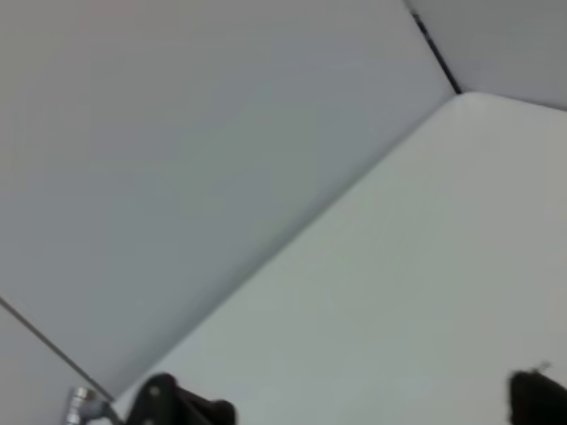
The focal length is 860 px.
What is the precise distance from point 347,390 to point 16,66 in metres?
0.320

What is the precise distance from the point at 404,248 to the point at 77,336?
27.7 centimetres

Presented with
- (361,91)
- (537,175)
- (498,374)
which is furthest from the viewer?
(361,91)

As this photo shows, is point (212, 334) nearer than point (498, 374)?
No

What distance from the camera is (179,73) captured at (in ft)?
2.197

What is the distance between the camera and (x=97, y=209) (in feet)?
2.211

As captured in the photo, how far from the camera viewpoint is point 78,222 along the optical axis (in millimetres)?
670

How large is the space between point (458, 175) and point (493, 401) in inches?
9.22

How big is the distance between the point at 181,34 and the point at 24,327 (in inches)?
10.21

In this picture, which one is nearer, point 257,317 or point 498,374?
point 498,374

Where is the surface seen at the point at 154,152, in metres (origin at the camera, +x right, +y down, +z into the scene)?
(-0.102, -0.047, 0.681)

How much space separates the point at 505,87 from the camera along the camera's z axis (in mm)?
698

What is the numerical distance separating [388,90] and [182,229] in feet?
0.723

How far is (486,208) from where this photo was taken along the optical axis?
61.5 centimetres

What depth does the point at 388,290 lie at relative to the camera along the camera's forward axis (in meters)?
0.610

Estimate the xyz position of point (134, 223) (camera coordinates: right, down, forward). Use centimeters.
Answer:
(-12.0, 0.9, 69.4)

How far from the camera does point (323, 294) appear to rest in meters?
0.656

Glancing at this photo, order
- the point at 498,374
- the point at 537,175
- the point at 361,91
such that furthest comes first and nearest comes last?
1. the point at 361,91
2. the point at 537,175
3. the point at 498,374

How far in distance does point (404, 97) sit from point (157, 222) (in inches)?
9.82

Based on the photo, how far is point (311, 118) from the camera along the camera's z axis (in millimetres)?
740

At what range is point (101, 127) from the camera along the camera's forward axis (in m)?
0.654

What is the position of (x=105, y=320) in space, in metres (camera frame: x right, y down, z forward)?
(-0.148, 0.090, 0.711)

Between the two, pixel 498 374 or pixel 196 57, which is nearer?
pixel 498 374
